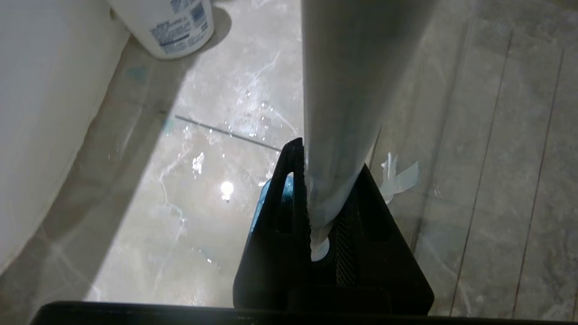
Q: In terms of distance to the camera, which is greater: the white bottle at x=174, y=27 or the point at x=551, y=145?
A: The point at x=551, y=145
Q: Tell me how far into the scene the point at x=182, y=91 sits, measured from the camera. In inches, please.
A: 15.1 in
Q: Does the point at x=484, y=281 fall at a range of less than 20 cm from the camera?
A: No
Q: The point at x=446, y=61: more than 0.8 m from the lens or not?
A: No
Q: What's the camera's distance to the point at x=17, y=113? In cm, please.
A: 26.4 cm
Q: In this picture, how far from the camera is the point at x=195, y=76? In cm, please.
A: 38.6 cm
